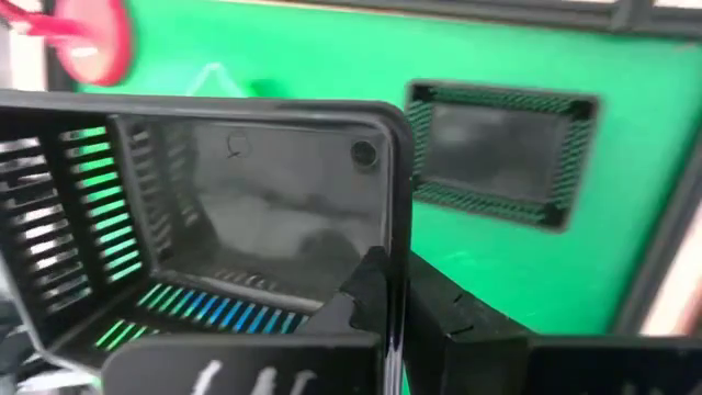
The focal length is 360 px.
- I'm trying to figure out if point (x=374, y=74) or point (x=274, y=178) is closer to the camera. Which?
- Point (x=274, y=178).
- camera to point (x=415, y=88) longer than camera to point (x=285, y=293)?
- Yep.
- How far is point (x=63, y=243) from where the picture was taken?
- 16.8 centimeters.
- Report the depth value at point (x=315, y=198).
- 16.9 centimeters.
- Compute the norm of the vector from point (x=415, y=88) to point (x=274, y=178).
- 23.4 centimeters.
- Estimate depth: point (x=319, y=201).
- 16.8 centimeters.
